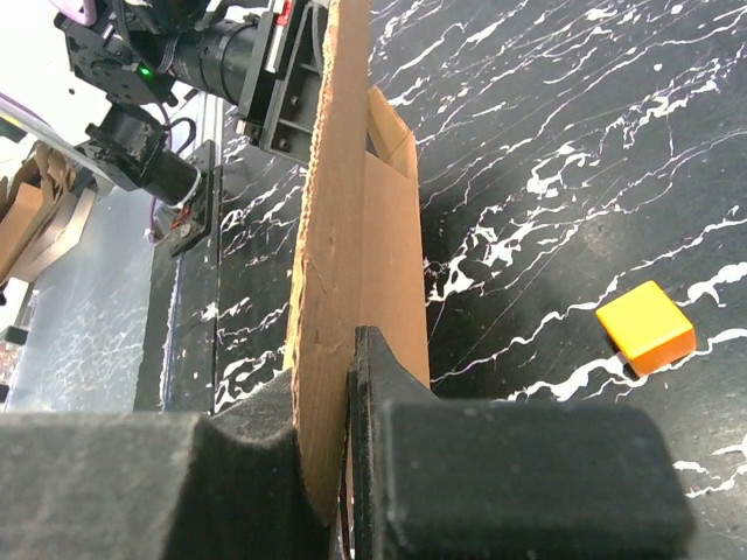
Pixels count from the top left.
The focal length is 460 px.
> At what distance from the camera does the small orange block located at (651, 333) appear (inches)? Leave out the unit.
7.8
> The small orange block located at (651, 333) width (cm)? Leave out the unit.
2.9
